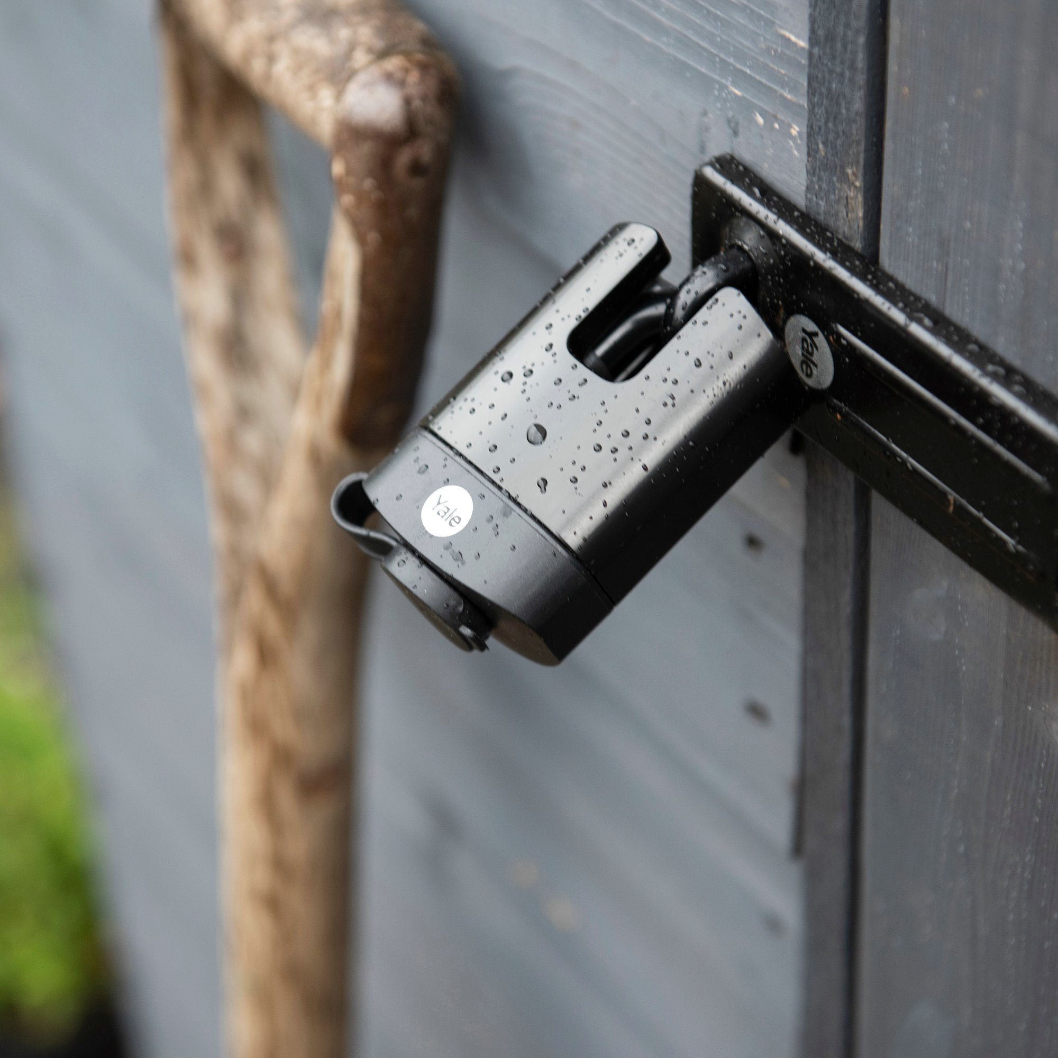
Prompt: I wonder if the spot at pixel (x=830, y=810) is further away from the camera than the spot at pixel (x=747, y=239). (yes/no)
Response: Yes.

Prompt: If you measured straight from the black padlock at (x=576, y=448) to the spot at pixel (x=600, y=424) with a ruler, what would you get, in mm? No need to be exact. Leave out the unit.
Response: 7

Prompt: Between the spot at pixel (x=830, y=810) and the small round yale badge on bracket at (x=808, y=352), what's the distance, in mm? No need to be exact. Leave out the unit.
Response: 152

Prompt: What is the depth value of the small round yale badge on bracket at (x=808, y=352), in mm? No need to be exact. Leave out the unit.
Response: 448

Prompt: Work out how far the spot at pixel (x=701, y=283) is from the spot at pixel (x=747, y=239). Give it in mm. No need to be exact. Leave out the unit.
Response: 15

Prompt: what depth is the black padlock at
Give it in mm. No need to be exact. Leave out the unit.
Response: 448

